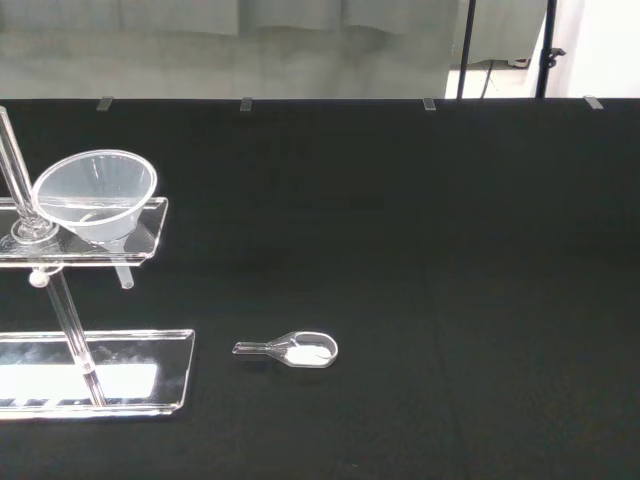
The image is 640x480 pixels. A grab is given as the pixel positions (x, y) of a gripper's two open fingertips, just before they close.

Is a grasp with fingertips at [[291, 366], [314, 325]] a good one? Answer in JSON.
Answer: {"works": true}

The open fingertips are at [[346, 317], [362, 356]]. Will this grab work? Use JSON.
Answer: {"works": false, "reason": "misses"}

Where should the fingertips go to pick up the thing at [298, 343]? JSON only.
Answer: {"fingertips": [[294, 364], [314, 327]]}

